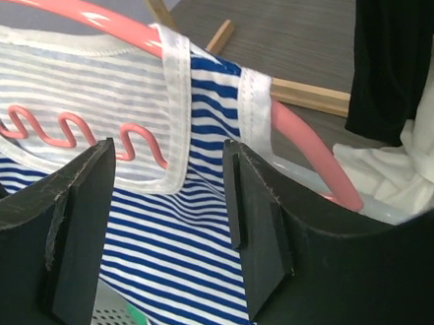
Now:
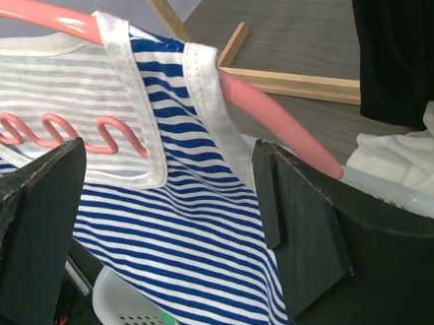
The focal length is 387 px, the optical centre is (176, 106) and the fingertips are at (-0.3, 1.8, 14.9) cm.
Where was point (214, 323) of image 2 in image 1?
out of view
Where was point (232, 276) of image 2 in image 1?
[224, 286]
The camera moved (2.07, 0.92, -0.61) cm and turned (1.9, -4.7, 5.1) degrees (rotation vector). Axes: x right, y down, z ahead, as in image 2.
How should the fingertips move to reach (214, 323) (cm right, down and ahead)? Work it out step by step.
In image 1: out of view, so can't triangulate
Depth ≈ 28.0 cm
Right of the camera = (x - centre x) · depth / focal length = (214 - 176) · 28.0 / 387 = 2.7 cm
Down from the camera = (y - centre y) · depth / focal length = (323 - 106) · 28.0 / 387 = 15.7 cm
From the fingertips = (right, down, depth) - fingertips = (2.7, 15.7, 28.0) - (-0.3, 1.8, 14.9) = (3.0, 13.9, 13.1) cm
If I closed now, would that point be between the fingertips? no
